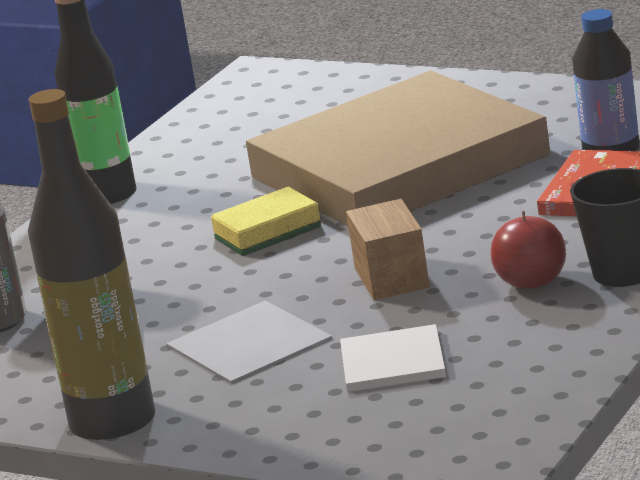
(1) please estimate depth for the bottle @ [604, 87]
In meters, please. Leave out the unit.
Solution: 2.60
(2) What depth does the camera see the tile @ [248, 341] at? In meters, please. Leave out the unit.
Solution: 2.37
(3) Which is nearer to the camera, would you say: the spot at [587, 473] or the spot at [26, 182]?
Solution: spot at [587, 473]
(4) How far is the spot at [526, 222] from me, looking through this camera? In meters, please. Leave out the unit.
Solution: 2.37
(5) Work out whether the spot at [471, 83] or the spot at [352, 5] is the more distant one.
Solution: spot at [352, 5]
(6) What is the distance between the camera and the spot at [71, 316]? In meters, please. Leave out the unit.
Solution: 2.20
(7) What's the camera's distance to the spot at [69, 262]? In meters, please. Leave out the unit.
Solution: 2.18
